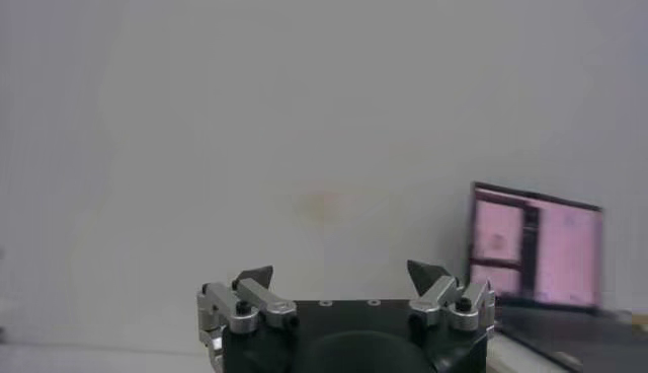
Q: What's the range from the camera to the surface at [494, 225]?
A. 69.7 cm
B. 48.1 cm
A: A
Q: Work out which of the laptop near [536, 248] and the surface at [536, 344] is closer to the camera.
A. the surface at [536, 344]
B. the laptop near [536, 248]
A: A
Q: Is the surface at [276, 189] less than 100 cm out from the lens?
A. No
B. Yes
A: B
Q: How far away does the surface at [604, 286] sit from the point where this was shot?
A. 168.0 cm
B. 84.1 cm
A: B
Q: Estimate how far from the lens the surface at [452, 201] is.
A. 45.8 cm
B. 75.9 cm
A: B
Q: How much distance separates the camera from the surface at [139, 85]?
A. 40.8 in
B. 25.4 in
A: B
